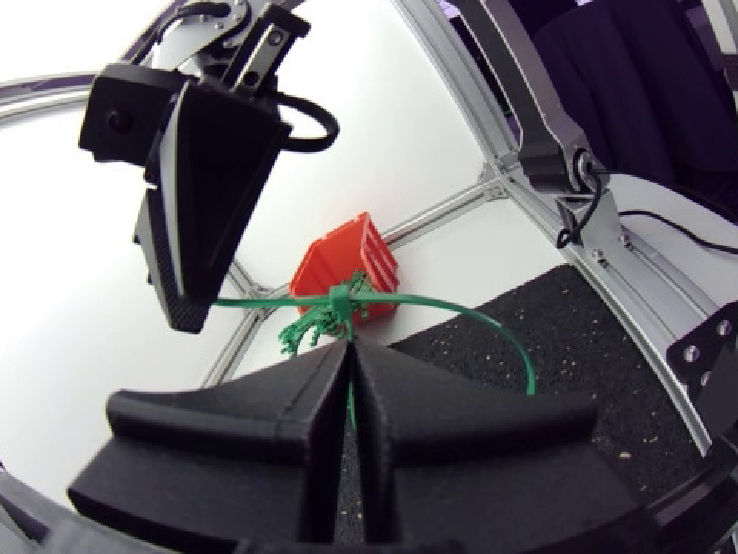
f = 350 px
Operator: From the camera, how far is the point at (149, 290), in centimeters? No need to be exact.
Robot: ~65 cm
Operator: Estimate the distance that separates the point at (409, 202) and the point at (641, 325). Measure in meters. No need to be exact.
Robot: ~0.62 m
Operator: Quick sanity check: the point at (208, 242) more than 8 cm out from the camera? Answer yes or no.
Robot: yes
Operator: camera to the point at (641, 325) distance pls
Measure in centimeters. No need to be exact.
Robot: ~23 cm
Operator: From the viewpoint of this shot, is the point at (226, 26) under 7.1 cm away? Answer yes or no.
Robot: no
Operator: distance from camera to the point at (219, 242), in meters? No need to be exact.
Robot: ~0.11 m
